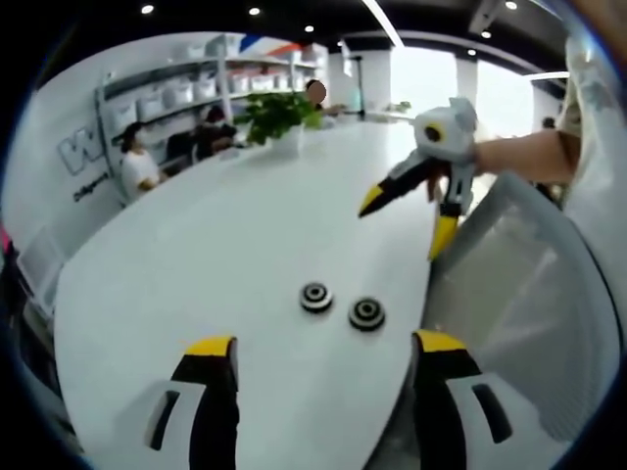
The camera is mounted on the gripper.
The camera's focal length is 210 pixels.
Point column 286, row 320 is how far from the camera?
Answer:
25.0 cm.
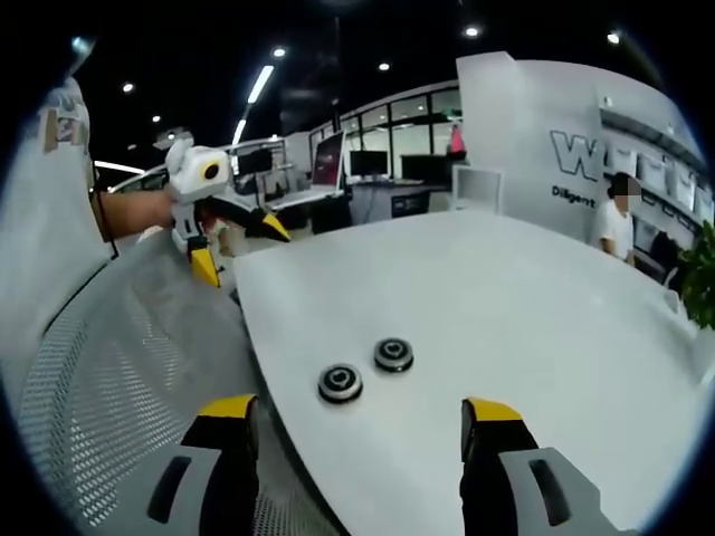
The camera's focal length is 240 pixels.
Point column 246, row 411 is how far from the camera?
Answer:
7.8 cm.
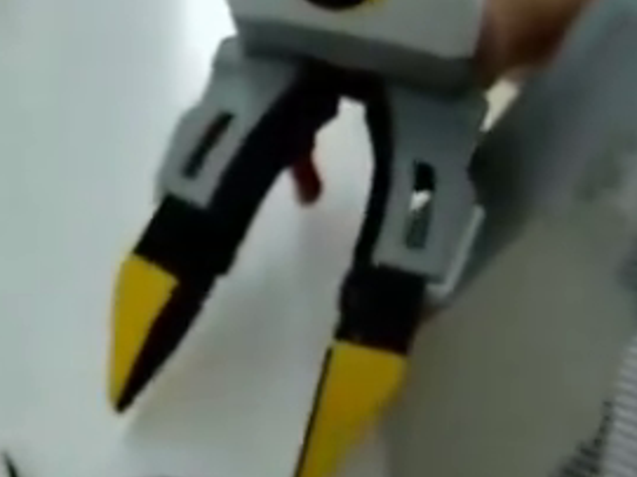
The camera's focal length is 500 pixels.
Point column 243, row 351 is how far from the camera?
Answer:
18.9 cm.
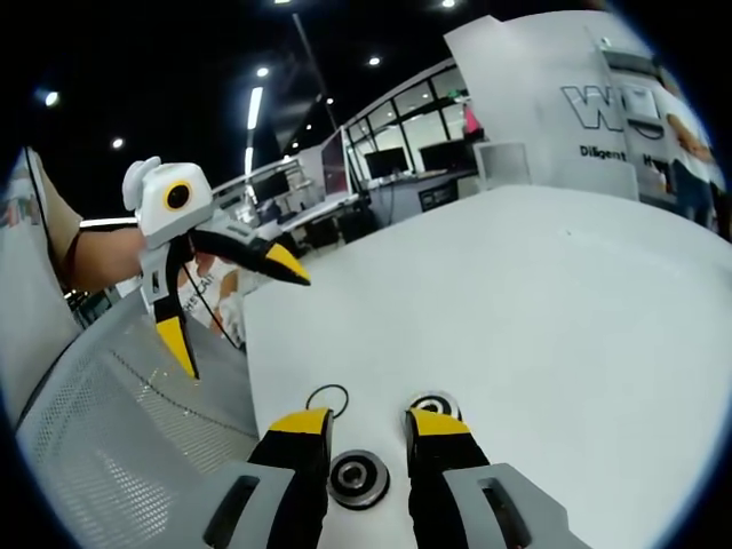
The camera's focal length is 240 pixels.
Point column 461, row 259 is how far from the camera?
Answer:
39.5 cm.
